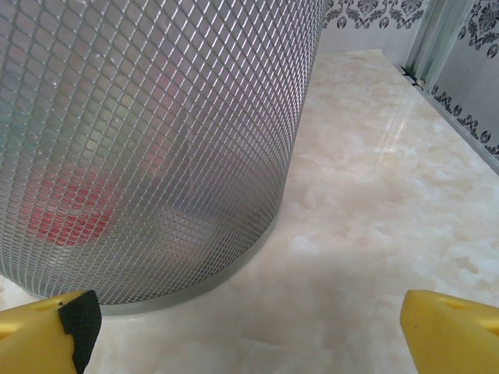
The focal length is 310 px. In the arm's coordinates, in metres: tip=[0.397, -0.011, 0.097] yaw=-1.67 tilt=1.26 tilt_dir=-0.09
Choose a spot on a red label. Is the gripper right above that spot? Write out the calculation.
Red label: at (70, 210)
Where the gripper would land: below the picture
Gap right in the picture ≈ -0.062 m
Gap up in the picture ≈ 0.028 m
Picture right, in the arm's axes = (cos(yaw), sin(yaw)) = (cos(-1.67), sin(-1.67)) = (-0.099, -0.995)
Picture up, in the arm's axes = (-sin(yaw), cos(yaw)) = (0.995, -0.099)
Move = gap right × picture right + gap up × picture up = -0.062 × (-0.099, -0.995) + 0.028 × (0.995, -0.099) = (0.034, 0.059) m
Goal = tip + move = (0.397, -0.011) + (0.034, 0.059) = (0.431, 0.048) m
Distance to move = √(0.034² + 0.059²) = 0.068 m
Lined up (within 0.02 m)? 0.068 ≥ 0.02, so no
